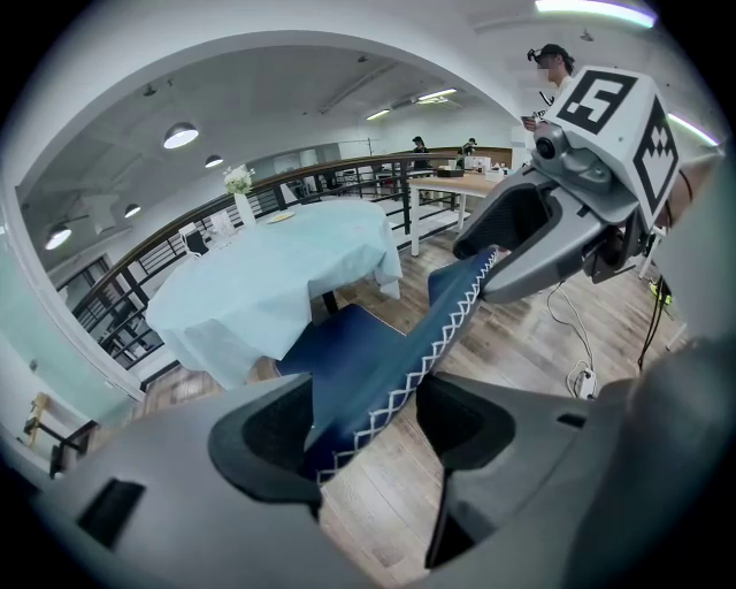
How far does the camera sit from the point at <221, 185>? A rough figure will do.
Approx. 359 cm.

From the point at <472, 170>, how far is the point at <221, 185>? A rough figure will do.
Approx. 610 cm.

Is the camera more than 200 cm away from the point at <499, 334>?
No.

Between the point at <490, 312> and the point at <446, 377>, what's closest to the camera?
The point at <446, 377>.

Need depth of the point at <436, 258> from the camera. A rough figure will do.
Approx. 170 cm.

Camera distance of the point at <311, 285>? A rough figure will do.
Approx. 32 cm.

How much distance lies between the point at <499, 334> and the point at <446, 377>, point to point? A rough figure will do.
Approx. 120 cm.

